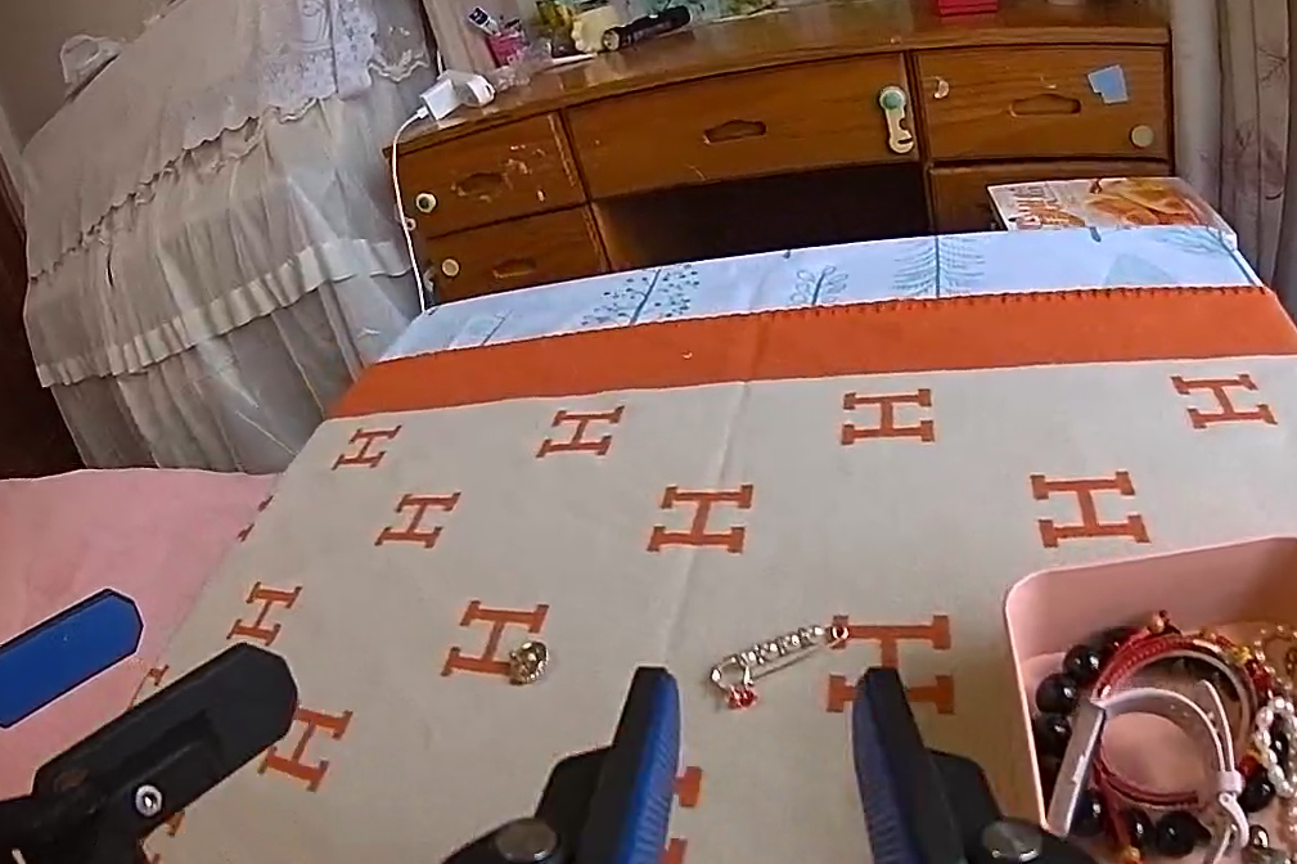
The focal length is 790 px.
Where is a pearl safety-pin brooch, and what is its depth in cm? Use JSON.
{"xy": [750, 664], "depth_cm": 29.4}
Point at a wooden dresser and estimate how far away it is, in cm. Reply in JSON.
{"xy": [750, 135], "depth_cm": 99.6}
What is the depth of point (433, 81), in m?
1.253
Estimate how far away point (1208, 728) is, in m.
0.192
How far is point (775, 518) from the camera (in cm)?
35.5
